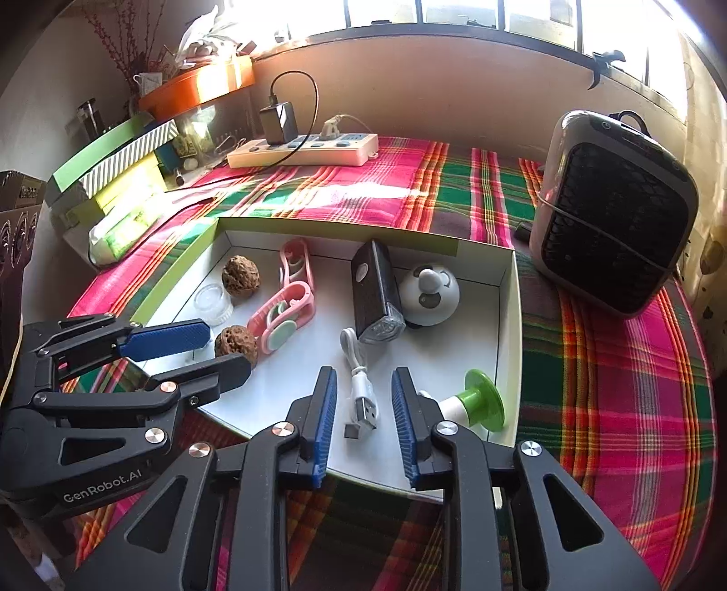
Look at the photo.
depth margin the spot at pixel (196,280) over the spot at pixel (535,436): 9.2 centimetres
depth at the spot at pixel (412,235): 17.5 centimetres
the spot at pixel (501,222) depth from viewpoint: 23.6 centimetres
estimated 3D distance, the spot at pixel (412,235) to the spot at pixel (492,410): 11.6 centimetres
